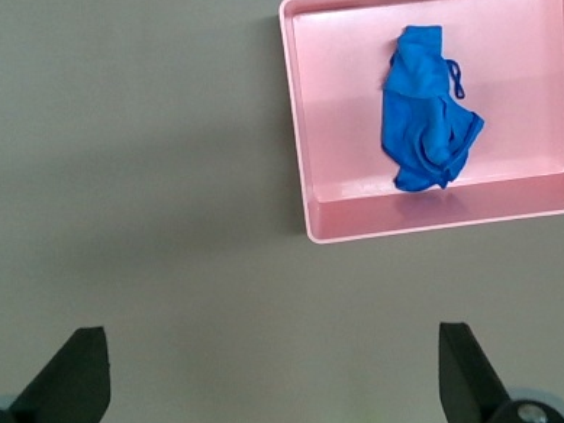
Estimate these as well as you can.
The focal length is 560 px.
> Before grasping the cloth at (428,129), what lateral and vertical alignment move is needed? Don't use digits.
Right five inches and up zero inches.
> How far forward must the end effector still travel before its fingertips draw level with the cloth? Don't use digits.
Seventeen inches.
